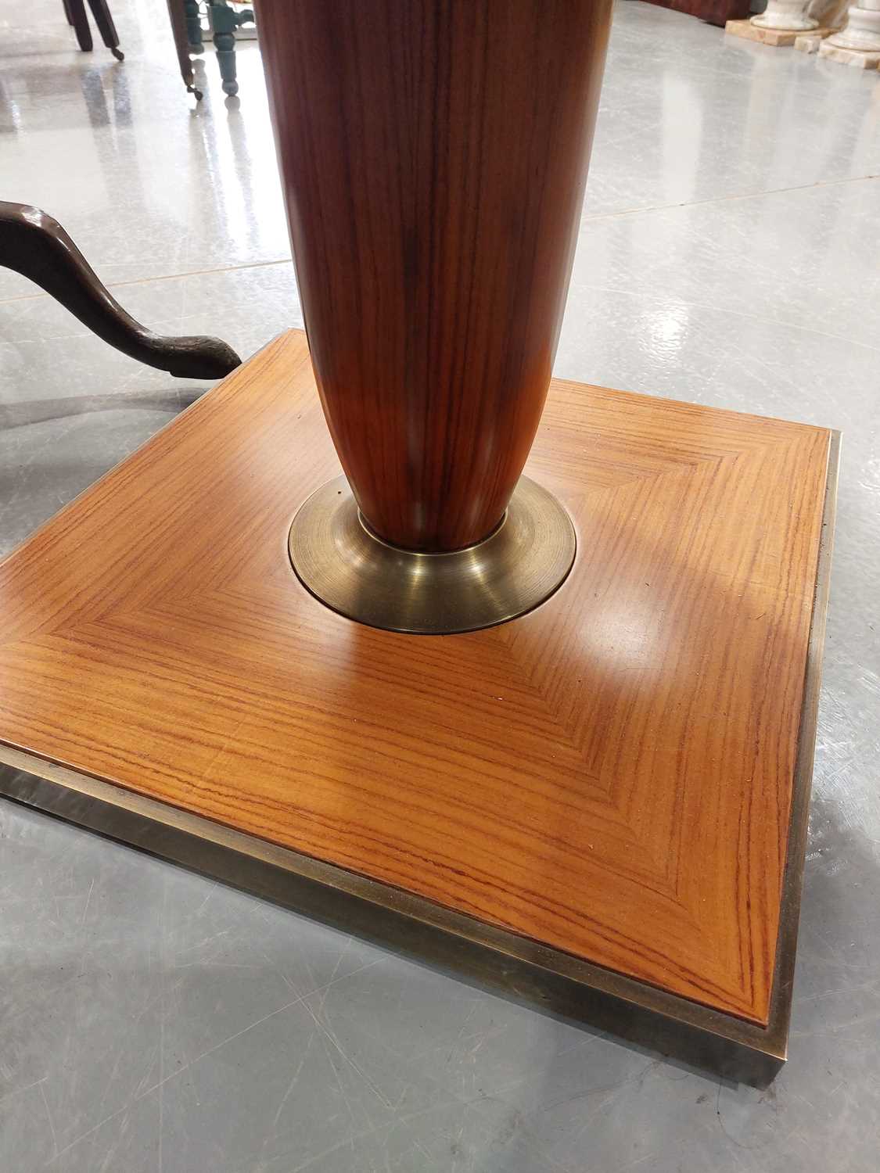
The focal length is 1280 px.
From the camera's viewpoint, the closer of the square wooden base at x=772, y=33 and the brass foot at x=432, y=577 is the brass foot.
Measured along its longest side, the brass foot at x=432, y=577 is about 27.8cm.
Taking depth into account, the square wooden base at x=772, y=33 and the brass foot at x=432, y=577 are 241.9cm apart.
